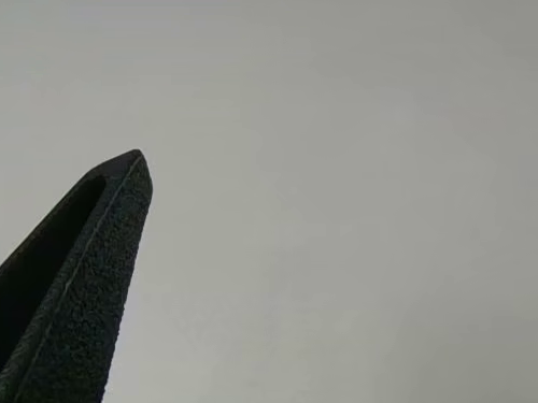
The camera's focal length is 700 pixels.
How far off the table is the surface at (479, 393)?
roughly 0 mm
